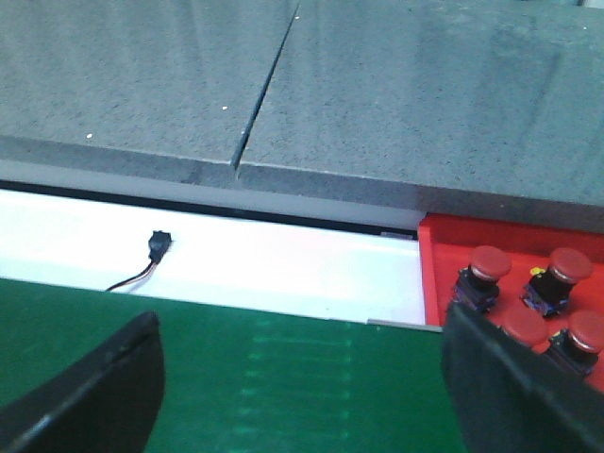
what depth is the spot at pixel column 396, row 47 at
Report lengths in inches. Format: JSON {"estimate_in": 28.6}
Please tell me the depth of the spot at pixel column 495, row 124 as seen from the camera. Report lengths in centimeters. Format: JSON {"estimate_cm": 57.6}
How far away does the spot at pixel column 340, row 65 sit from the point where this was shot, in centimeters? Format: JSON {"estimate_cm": 67.5}
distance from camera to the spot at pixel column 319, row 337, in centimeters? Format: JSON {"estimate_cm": 37.6}
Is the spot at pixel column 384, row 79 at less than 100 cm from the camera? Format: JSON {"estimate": true}
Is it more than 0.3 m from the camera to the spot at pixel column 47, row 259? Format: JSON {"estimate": true}
